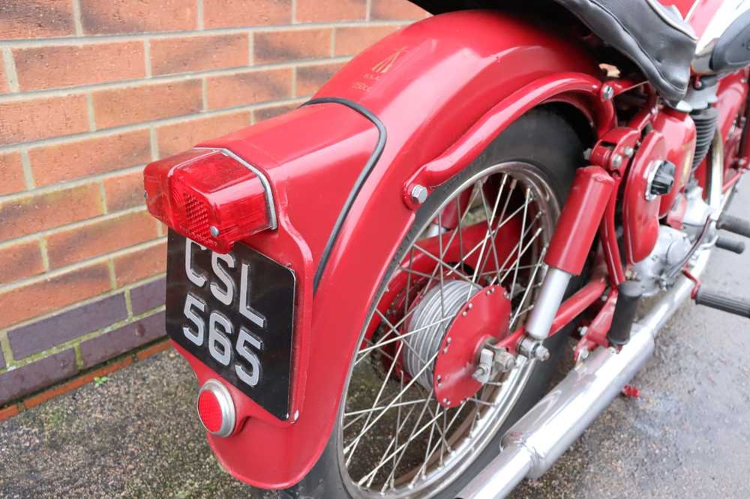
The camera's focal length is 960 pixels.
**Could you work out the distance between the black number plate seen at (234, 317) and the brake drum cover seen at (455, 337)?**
1.1 feet

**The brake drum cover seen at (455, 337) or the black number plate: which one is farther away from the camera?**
the brake drum cover

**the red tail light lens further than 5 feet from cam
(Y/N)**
N

